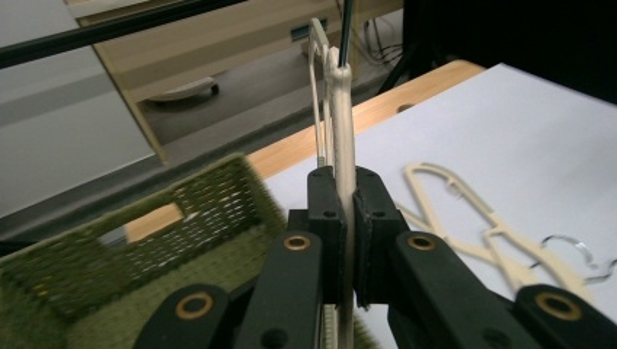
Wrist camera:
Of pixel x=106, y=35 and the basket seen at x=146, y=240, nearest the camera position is the basket seen at x=146, y=240.
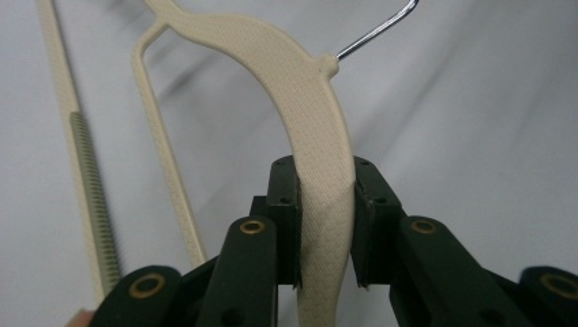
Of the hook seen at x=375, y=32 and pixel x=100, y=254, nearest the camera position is pixel x=100, y=254.
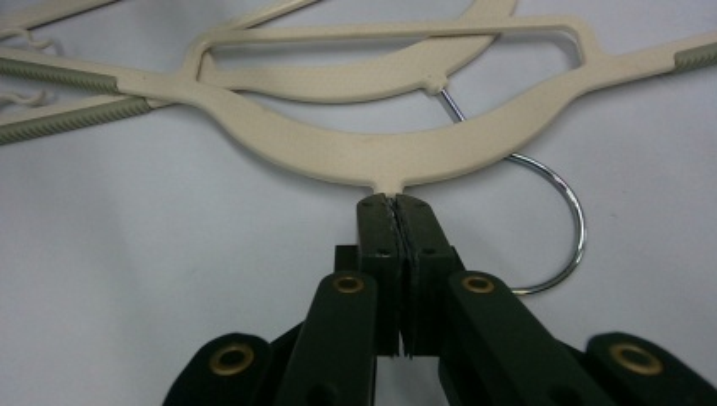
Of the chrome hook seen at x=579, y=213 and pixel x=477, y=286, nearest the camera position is pixel x=477, y=286.
